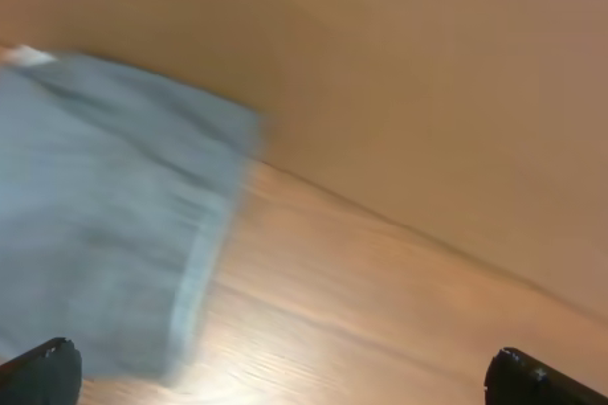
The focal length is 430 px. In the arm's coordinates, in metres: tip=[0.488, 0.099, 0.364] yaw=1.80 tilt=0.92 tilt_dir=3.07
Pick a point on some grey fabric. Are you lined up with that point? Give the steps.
Grey fabric: at (60, 242)
Where the gripper would land, going straight down: (142, 383)
Offset right in the image: about -0.089 m
Offset up in the image: about 0.111 m
Image right, in the arm's axes = (cos(yaw), sin(yaw)) = (cos(1.80), sin(1.80)) = (-0.227, 0.974)
Image up, in the arm's axes = (-sin(yaw), cos(yaw)) = (-0.974, -0.227)
Move = offset right * image right + offset up * image up = -0.089 * (-0.227, 0.974) + 0.111 * (-0.974, -0.227) = (-0.088, -0.112) m
Goal = tip + move = (0.488, 0.099) + (-0.088, -0.112) = (0.400, -0.013) m
Distance to move = sqrt((-0.088)^2 + (-0.112)^2) = 0.142 m
Lined up (within 0.02 m)? 0.142 >= 0.02, so no
